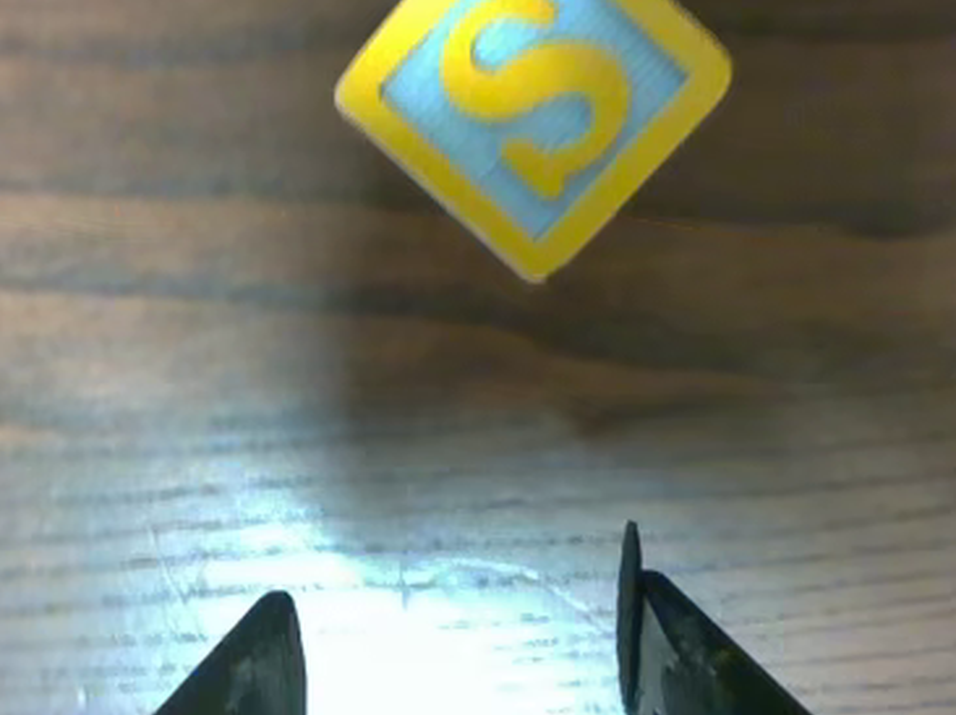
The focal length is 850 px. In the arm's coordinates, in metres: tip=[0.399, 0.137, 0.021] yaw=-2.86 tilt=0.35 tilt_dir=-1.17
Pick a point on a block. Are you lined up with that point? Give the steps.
Block: pixel (534, 79)
Where the gripper would land: (450, 567)
Gap right in the picture ≈ 0.010 m
Gap up in the picture ≈ 0.063 m
Picture right, in the arm's axes = (cos(yaw), sin(yaw)) = (cos(-2.86), sin(-2.86)) = (-0.961, -0.278)
Picture up, in the arm's axes = (-sin(yaw), cos(yaw)) = (0.278, -0.961)
Move = gap right * picture right + gap up * picture up = 0.010 * (-0.961, -0.278) + 0.063 * (0.278, -0.961) = (0.008, -0.063) m
Goal = tip + move = (0.399, 0.137) + (0.008, -0.063) = (0.407, 0.074) m
Length of the move = sqrt(0.008^2 + (-0.063)^2) = 0.064 m
Lined up (within 0.02 m)? 0.064 >= 0.02, so no
